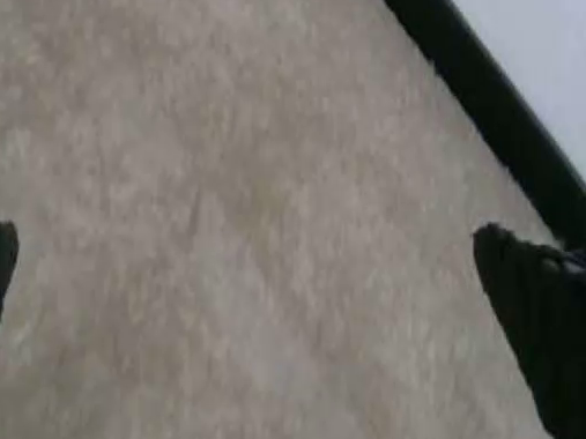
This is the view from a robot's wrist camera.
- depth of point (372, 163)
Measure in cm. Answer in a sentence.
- The z-distance from the camera to point (372, 163) is 49.2 centimeters.
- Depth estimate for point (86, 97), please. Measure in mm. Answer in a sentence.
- In this image, the depth of point (86, 97) is roughly 332 millimeters.
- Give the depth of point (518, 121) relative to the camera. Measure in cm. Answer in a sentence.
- In camera coordinates, point (518, 121) has a depth of 62.1 centimeters.
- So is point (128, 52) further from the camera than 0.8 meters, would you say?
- no
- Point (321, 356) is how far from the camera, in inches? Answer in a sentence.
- From the viewpoint of this photo, point (321, 356) is 14.3 inches away.
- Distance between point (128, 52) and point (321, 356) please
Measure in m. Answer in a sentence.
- Point (128, 52) and point (321, 356) sit about 0.198 meters from each other.
